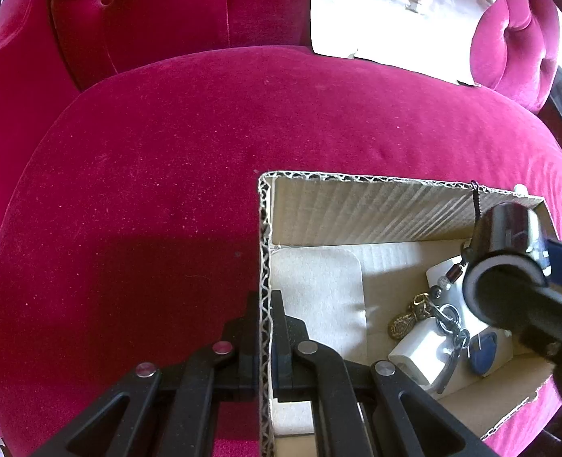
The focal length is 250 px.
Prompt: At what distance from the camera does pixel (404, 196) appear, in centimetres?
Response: I'd say 10.1 cm.

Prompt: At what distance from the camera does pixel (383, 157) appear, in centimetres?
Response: I'd say 18.6 cm.

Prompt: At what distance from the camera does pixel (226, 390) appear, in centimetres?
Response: I'd say 6.3 cm.

